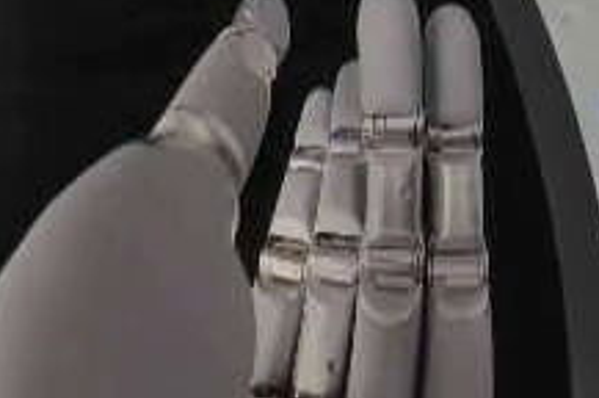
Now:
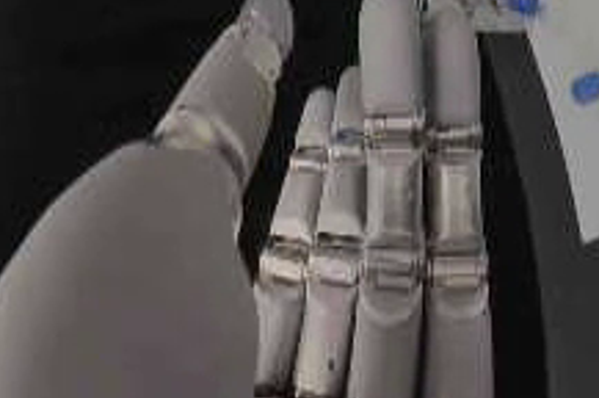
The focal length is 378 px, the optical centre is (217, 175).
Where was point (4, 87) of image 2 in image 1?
[14, 93]
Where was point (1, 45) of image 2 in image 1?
[10, 51]
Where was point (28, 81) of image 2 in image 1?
[39, 88]
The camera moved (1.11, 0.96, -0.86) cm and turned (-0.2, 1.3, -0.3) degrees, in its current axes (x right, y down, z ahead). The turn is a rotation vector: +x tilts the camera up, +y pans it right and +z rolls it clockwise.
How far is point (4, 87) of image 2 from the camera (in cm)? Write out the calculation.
In image 1: (14, 93)
Lens distortion: too large to triangulate
Estimated depth ≈ 93.9 cm
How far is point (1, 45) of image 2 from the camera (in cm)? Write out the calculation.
In image 1: (10, 51)
Lens distortion: too large to triangulate
Estimated depth ≈ 99.4 cm
